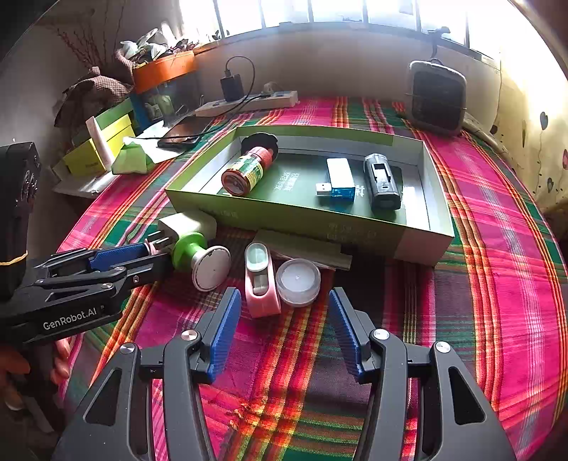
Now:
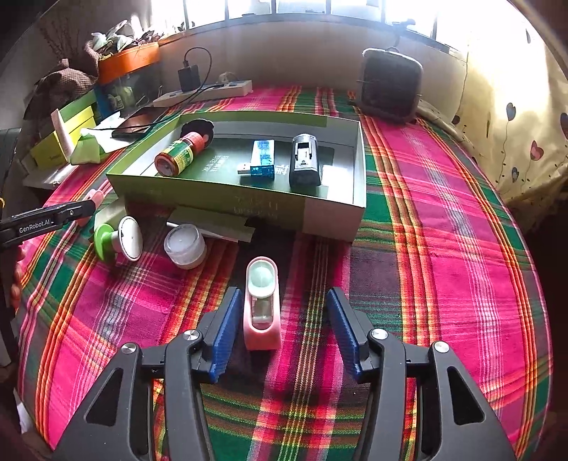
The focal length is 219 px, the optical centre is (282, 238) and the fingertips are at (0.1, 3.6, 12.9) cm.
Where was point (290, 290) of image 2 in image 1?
[387, 315]
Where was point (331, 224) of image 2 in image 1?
[421, 251]
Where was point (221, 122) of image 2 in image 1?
[284, 136]
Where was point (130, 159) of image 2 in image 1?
[190, 173]
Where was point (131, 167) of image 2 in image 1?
[191, 182]
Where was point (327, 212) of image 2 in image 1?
[420, 241]
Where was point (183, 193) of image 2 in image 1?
[265, 216]
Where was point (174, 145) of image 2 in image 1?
[243, 161]
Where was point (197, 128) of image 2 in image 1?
[260, 143]
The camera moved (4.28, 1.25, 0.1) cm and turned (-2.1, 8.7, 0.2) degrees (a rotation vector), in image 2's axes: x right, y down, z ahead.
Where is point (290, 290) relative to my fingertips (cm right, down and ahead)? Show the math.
Same point in image 1: (387, 315)
Lens distortion: too large to triangulate
Estimated depth ≈ 13.0 cm
Right of the camera = (x − centre x) × depth ÷ focal length = (290 − 282) × 13.0 ÷ 219 = 0.5 cm
Down from the camera = (y − centre y) × depth ÷ focal length = (290 − 238) × 13.0 ÷ 219 = 3.1 cm
From the fingertips = (right, down, depth) − fingertips = (0.5, 3.1, 13.0) − (0.1, 3.6, 12.9) = (0.4, -0.5, 0.1) cm
Between the fingers? yes
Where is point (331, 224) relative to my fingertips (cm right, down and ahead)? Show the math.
Same point in image 1: (421, 251)
Lens distortion: too large to triangulate
Estimated depth ≈ 14.1 cm
Right of the camera = (x − centre x) × depth ÷ focal length = (331 − 282) × 14.1 ÷ 219 = 3.2 cm
Down from the camera = (y − centre y) × depth ÷ focal length = (224 − 238) × 14.1 ÷ 219 = -0.9 cm
From the fingertips = (right, down, depth) − fingertips = (3.2, -0.9, 14.1) − (0.1, 3.6, 12.9) = (3.1, -4.5, 1.2) cm
Between the fingers? no
